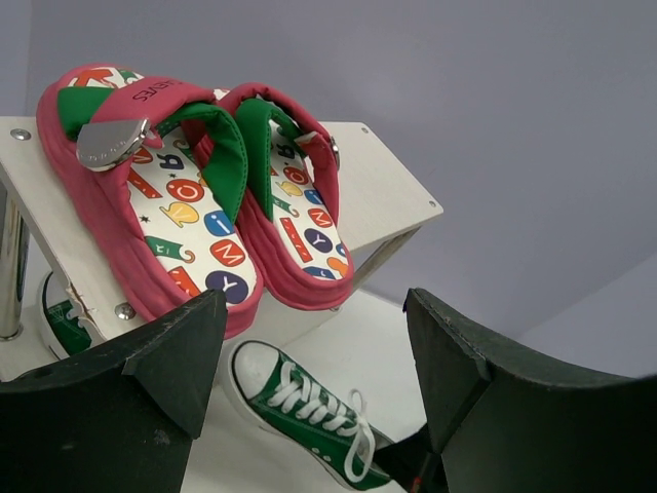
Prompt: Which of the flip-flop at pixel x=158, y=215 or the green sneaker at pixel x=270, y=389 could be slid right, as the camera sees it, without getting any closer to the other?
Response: the green sneaker

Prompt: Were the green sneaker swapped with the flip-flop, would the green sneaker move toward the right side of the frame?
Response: no

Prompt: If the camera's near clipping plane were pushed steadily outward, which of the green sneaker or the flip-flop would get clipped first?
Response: the flip-flop

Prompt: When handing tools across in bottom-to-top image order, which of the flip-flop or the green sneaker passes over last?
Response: the flip-flop

